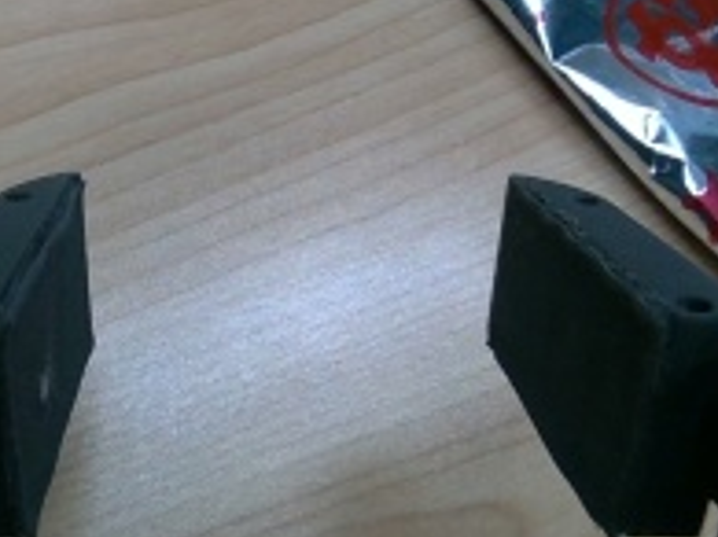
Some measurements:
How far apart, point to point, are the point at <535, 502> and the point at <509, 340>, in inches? 1.5 in
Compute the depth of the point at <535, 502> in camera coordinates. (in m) 0.133 m
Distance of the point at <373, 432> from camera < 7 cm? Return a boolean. false
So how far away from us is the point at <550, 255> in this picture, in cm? 9.7 cm
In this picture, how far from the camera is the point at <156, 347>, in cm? 12.7 cm
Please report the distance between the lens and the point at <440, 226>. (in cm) 15.4 cm
